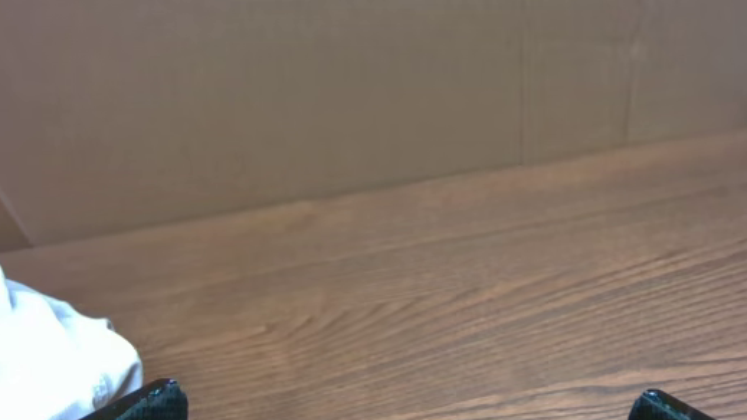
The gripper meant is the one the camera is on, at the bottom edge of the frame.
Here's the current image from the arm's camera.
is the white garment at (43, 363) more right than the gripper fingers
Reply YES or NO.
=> NO
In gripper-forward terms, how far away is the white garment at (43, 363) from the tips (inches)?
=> Approximately 5.1in.
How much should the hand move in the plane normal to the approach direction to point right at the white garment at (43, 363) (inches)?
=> 8.0in left, 4.0in down.
